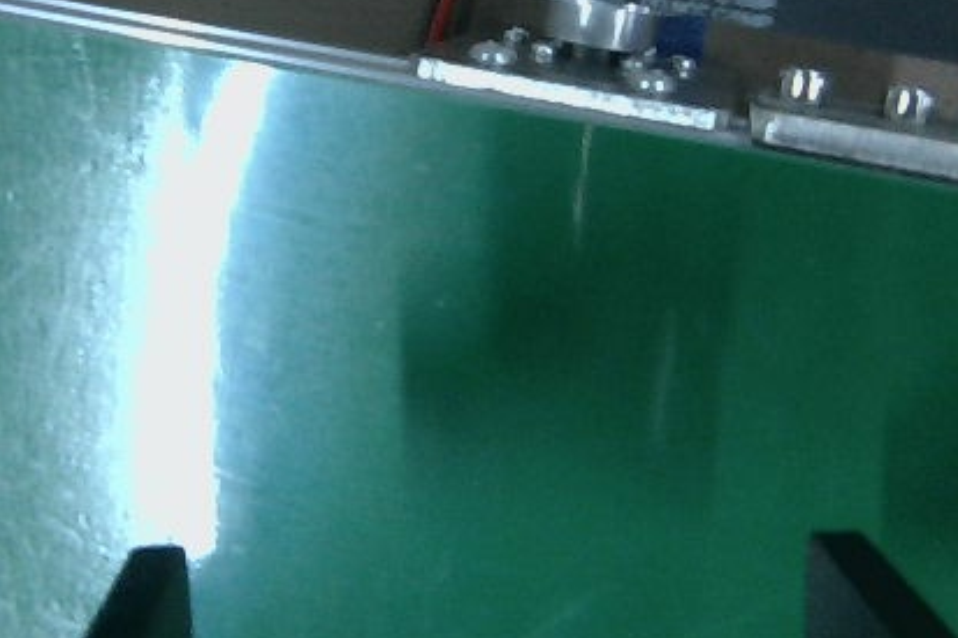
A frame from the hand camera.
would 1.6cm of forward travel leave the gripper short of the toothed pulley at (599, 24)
yes
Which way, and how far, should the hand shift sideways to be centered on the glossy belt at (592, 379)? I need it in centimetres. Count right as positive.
1.6
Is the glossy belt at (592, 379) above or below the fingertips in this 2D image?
above
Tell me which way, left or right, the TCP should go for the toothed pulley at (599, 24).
right
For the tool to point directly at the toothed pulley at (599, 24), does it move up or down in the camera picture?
up
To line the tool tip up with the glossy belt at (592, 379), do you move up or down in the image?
up
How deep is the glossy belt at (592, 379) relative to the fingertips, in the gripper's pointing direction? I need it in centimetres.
0.8
